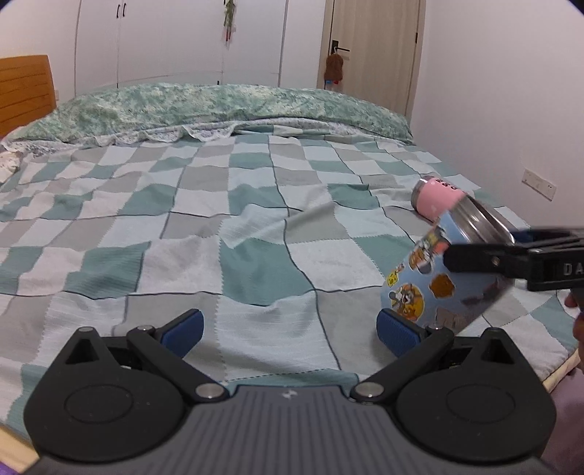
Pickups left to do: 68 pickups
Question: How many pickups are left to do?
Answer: There are 68 pickups left to do.

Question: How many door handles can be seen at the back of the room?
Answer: One door handle.

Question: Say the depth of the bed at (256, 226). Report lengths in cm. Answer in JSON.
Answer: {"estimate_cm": 37}

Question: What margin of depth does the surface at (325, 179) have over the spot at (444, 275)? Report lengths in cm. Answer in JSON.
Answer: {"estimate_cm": 41}

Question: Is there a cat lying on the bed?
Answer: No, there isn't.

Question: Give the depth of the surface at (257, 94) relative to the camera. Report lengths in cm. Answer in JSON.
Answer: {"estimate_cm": 91}

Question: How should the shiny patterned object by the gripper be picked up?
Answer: Close the jaws gently around its sides and lift it slowly so it isn't dented or dropped.

